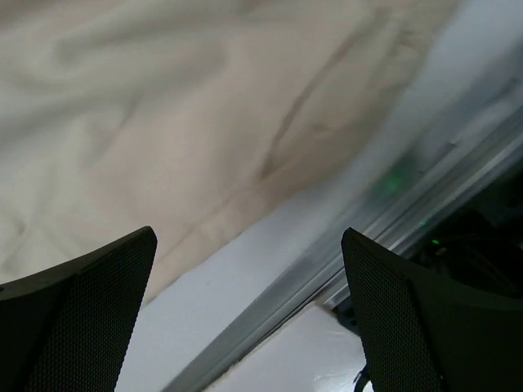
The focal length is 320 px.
the beige cloth seen at (175, 116) lateral offset: left by 50 mm
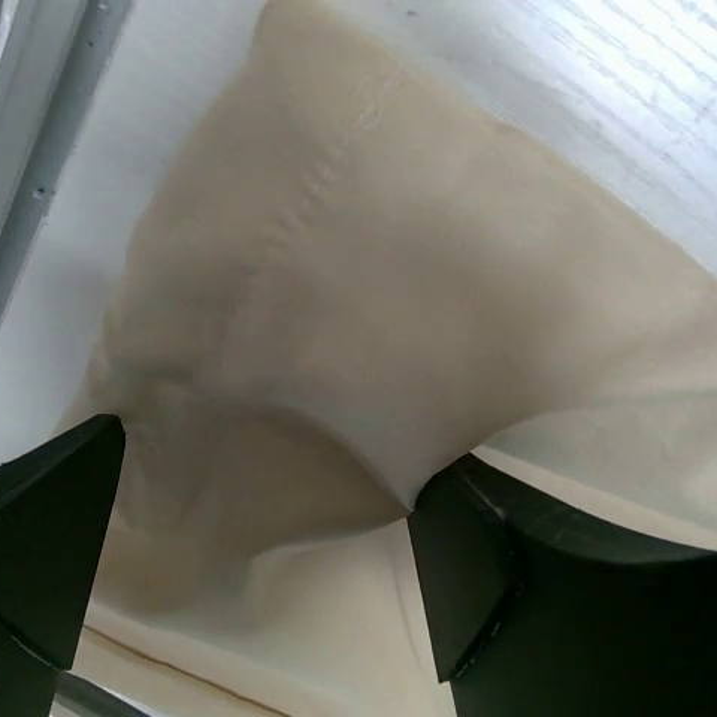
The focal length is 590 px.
the beige cloth seen at (375, 284) lateral offset: right by 27 mm
